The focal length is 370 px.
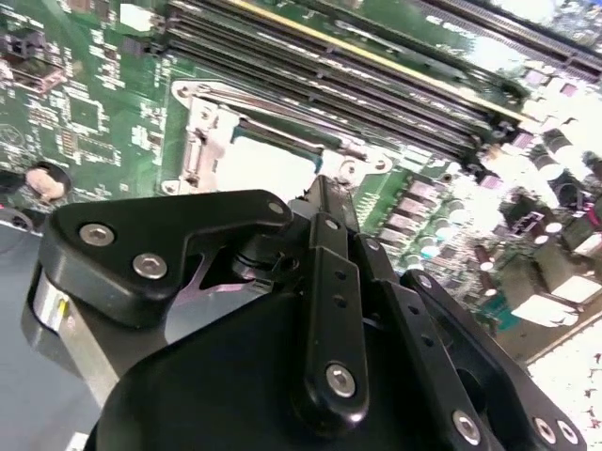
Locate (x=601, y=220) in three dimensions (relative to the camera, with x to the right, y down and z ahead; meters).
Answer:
(0.135, -0.001, 0.165)

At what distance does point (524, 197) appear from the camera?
0.577 ft

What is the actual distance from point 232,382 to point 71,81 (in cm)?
16.7

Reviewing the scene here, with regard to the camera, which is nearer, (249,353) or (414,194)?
(249,353)

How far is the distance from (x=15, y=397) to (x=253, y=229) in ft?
0.50

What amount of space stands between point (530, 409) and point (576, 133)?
0.406 ft

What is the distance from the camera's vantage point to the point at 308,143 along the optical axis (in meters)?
0.17

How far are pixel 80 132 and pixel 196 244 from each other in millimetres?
136

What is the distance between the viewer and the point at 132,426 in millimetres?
51

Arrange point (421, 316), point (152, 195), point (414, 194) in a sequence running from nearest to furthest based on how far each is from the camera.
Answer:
point (421, 316) → point (414, 194) → point (152, 195)

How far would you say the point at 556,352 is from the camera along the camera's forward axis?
0.19m

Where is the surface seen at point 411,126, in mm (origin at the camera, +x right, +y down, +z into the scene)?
(48, -42, 161)

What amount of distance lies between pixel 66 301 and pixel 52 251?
1.1 centimetres

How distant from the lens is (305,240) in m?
0.12

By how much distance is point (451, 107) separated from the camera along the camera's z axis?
15.1 centimetres

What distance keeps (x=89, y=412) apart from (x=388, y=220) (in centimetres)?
16.9

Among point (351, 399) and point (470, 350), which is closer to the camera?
point (351, 399)

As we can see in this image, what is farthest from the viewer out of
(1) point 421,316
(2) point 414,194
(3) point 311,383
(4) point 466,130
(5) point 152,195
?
(5) point 152,195

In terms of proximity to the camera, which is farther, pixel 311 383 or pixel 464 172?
pixel 464 172

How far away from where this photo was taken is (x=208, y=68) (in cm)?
15.3

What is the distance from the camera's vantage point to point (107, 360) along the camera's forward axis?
0.217ft

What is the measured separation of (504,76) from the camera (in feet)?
0.47

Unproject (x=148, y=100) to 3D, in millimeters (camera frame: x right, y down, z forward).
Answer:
(-69, -56, 169)
